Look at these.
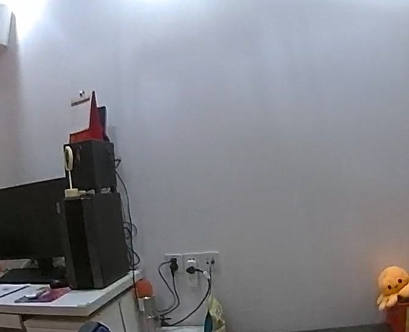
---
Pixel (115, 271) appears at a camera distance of 143 cm.
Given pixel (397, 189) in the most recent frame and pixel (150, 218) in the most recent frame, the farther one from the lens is pixel (150, 218) in the most recent frame.
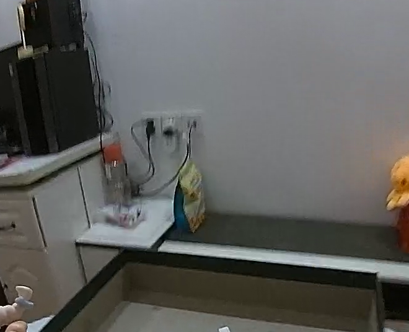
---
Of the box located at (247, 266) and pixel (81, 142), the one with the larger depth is pixel (81, 142).
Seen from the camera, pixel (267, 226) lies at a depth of 128 cm.
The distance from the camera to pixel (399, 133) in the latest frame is 116 cm.
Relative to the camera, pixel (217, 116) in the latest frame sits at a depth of 135 cm.
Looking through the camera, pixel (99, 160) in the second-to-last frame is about 145 cm away.
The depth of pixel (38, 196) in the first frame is 159 cm.
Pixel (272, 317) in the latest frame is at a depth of 34 cm.
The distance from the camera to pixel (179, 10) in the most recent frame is 129 cm.
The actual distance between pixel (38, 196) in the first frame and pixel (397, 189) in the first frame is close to 157 cm.
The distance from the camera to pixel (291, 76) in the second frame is 123 cm.
